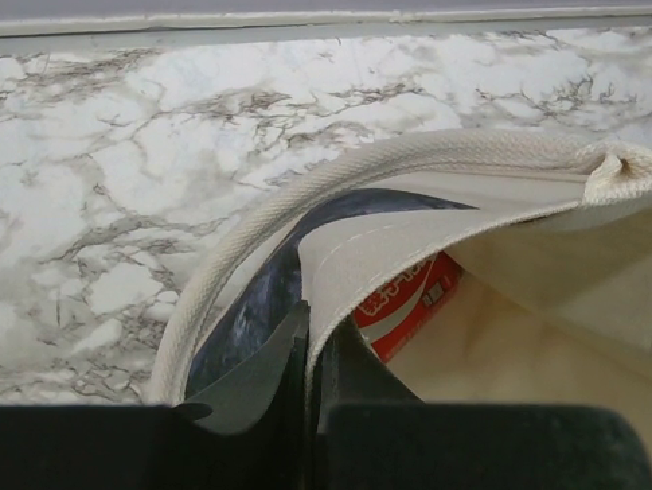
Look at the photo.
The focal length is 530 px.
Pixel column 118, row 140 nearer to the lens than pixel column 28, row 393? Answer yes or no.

no

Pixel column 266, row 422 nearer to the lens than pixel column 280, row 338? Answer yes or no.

yes

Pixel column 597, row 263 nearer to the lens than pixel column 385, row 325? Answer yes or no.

yes

